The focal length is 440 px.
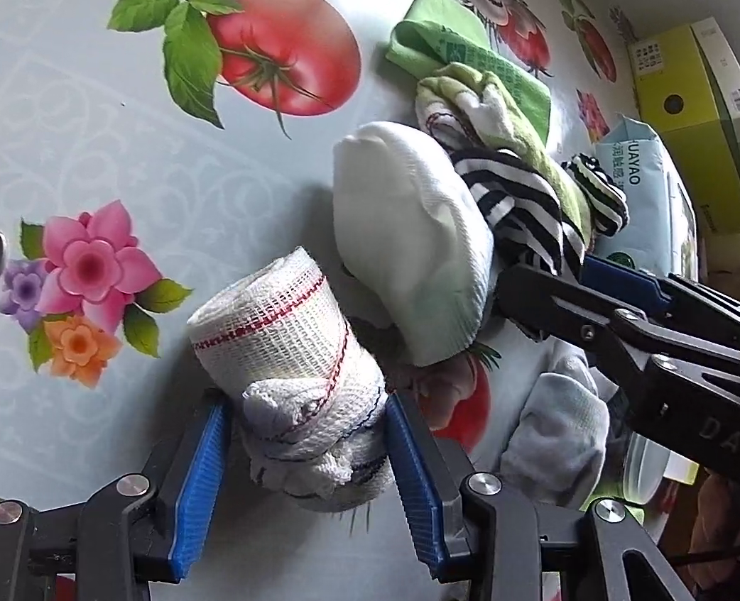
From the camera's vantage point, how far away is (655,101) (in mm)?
368

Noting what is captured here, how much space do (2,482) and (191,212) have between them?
0.113 metres

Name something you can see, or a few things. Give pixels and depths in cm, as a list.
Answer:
- rolled white cloth (298,374): 10.7 cm
- white sock (413,255): 13.2 cm

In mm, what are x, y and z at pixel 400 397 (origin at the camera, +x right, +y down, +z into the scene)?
(9, 26, 118)

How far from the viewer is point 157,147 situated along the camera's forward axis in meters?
0.125

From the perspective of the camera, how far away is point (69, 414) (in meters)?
0.108

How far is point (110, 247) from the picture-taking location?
4.61 inches

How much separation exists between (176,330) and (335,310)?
53mm

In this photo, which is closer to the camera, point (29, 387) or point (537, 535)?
point (537, 535)

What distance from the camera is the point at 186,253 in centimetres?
13.1

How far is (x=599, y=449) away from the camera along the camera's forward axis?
0.181 metres

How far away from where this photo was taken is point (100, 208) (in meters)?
0.115

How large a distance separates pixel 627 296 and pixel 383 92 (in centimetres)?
13.9

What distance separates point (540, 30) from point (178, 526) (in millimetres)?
358

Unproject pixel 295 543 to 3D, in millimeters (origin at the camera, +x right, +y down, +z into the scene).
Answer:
(-26, 96, 151)

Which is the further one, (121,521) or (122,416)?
(122,416)

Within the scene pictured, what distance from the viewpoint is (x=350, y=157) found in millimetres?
135

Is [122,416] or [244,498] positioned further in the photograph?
[244,498]
